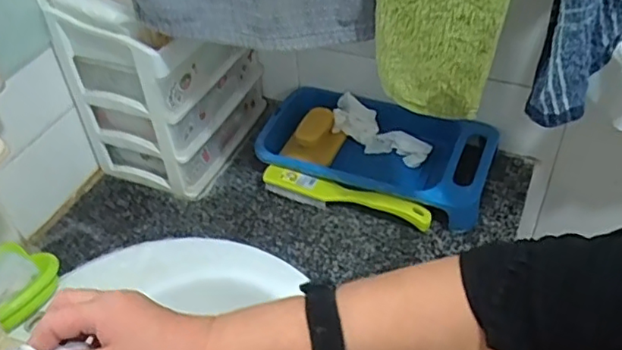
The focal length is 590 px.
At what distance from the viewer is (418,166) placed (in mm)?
852

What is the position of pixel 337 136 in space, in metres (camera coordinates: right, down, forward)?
(0.041, -0.058, 0.892)

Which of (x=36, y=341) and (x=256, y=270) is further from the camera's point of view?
(x=256, y=270)

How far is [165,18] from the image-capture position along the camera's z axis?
0.632 m

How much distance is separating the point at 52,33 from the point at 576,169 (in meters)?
0.721

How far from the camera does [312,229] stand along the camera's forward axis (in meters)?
0.785

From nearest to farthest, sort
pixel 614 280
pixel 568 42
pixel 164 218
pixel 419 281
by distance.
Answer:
1. pixel 614 280
2. pixel 419 281
3. pixel 568 42
4. pixel 164 218

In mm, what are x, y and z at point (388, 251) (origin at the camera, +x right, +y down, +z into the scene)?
(99, 98, 753)

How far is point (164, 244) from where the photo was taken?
77.9cm

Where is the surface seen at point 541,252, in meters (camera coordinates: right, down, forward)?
(0.137, 0.046, 0.350)

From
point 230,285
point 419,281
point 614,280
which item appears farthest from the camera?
point 230,285

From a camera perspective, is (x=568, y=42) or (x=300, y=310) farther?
(x=568, y=42)

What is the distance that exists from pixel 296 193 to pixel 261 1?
12.37 inches

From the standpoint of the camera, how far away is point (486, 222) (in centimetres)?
77.6

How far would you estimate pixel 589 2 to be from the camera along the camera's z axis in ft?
1.383

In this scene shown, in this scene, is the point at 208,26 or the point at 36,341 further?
the point at 208,26

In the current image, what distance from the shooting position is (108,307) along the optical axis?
38.7 cm

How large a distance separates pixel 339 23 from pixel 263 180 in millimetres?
307

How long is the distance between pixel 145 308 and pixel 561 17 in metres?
0.368

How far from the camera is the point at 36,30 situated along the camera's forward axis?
73.1 cm

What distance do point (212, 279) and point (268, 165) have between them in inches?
7.36

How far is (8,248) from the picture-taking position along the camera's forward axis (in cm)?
71.8

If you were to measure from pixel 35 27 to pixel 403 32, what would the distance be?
1.561ft
